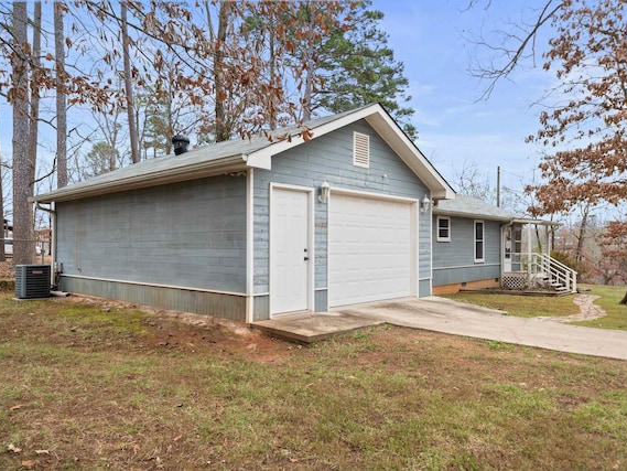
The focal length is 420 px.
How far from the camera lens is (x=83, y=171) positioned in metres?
28.6

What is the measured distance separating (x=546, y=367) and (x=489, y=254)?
12020mm

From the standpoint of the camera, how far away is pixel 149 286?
8.61 metres

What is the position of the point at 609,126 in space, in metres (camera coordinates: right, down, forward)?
(7.51, -2.76, 10.45)

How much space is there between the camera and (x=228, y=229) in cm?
693

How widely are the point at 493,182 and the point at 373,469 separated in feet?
109

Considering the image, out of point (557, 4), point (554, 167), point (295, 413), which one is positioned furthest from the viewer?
point (554, 167)

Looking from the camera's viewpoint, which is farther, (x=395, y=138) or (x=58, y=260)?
(x=58, y=260)

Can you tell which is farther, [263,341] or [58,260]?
[58,260]

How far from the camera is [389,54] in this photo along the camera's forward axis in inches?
710

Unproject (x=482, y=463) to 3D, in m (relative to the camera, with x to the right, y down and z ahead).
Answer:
(1.12, 1.51, 2.76)

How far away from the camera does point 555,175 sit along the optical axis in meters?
11.0

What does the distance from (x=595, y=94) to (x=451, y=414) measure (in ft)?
34.5

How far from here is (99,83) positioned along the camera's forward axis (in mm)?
4851

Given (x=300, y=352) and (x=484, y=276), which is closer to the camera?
(x=300, y=352)

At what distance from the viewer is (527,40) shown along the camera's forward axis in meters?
6.92

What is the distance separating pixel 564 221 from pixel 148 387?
88.0 ft

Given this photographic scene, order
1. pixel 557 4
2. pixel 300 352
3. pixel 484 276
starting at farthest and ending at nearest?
pixel 484 276, pixel 557 4, pixel 300 352

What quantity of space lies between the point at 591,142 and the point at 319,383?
10272 mm

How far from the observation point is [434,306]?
29.4 ft

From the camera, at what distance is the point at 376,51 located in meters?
17.8

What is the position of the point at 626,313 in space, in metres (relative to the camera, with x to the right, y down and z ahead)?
(7.21, 1.80, 9.50)

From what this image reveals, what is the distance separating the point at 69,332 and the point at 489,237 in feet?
46.5
